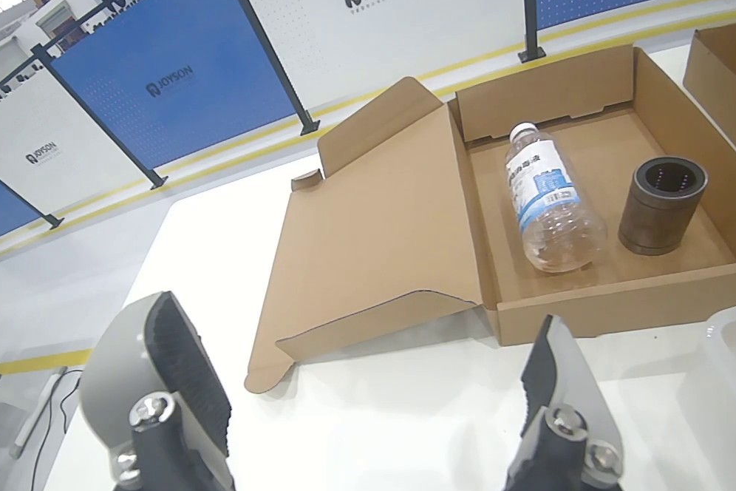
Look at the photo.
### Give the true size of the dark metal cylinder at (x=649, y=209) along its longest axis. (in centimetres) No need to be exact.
8 cm, roughly.

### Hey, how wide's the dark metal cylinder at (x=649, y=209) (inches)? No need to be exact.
I'd estimate 2 in.

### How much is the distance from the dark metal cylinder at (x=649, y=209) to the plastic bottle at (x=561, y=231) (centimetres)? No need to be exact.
Estimated: 7 cm.

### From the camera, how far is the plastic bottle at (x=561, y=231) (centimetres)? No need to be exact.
I'd say 29 cm.

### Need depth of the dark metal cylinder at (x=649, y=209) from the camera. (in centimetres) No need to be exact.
The camera is 27 cm from the dark metal cylinder at (x=649, y=209).

